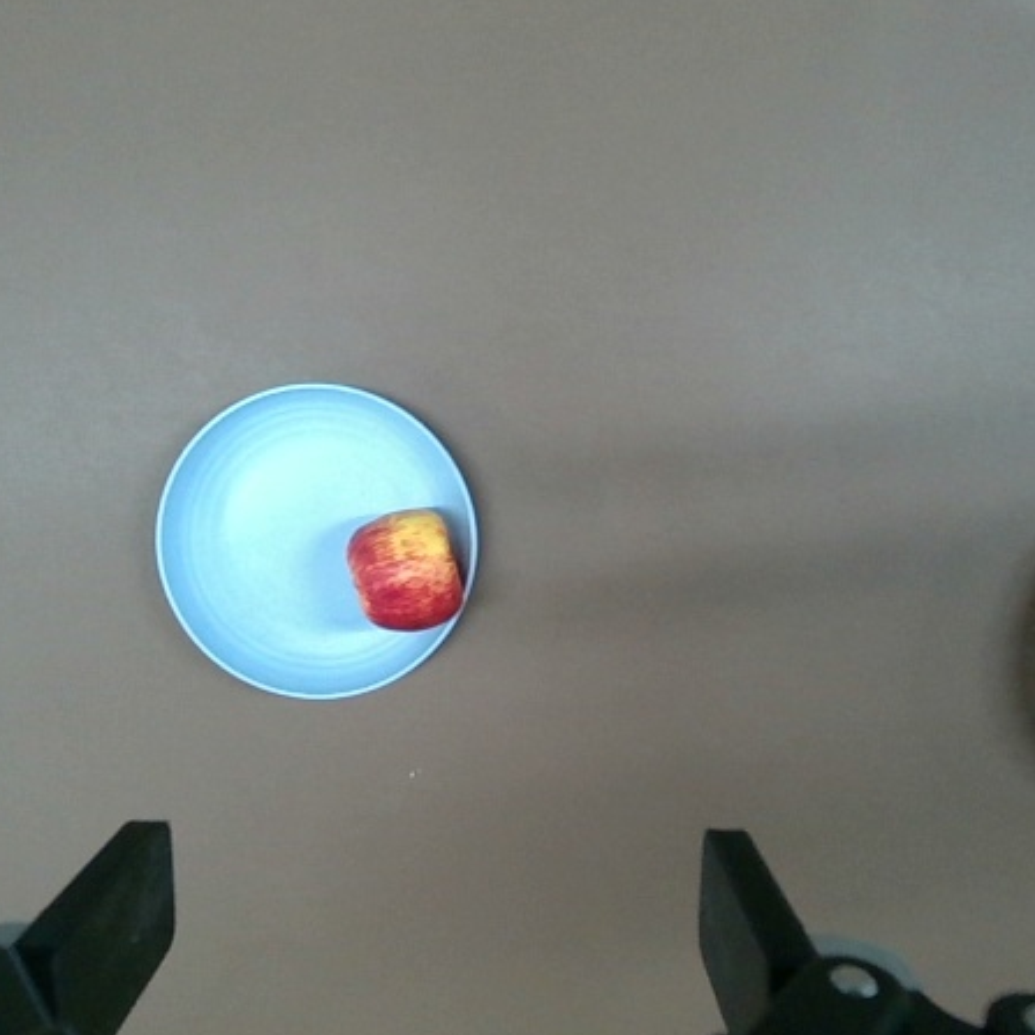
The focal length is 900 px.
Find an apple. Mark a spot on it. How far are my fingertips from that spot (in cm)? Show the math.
Where the fingertips would meet: at (439, 881), depth ≈ 16.4 cm
Apple: at (404, 568), depth ≈ 51.1 cm
Forward = object depth - fingertip depth = 51.1 - 16.4 = 34.7 cm
Right of the fingertips ≈ -4.2 cm
Down from the fingertips ≈ -4.8 cm
Straight-line distance = √(forward² + right² + down²) = √(34.7² + (-4.2)² + (-4.8)²) = 35.3 cm
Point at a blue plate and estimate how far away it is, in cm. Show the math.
Pixel: (269, 492)
Edge pixels: (205, 652), (428, 429)
Size in the image = √((428 - 205)² + (652 - 429)²) = 315 px
Physical size ≈ 19.8 cm
Depth = focal length × physical size / size in the image = 900 × 19.8 / 315 = 56.6 cm
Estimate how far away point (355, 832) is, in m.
0.61
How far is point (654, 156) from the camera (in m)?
0.57
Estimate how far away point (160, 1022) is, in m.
0.62
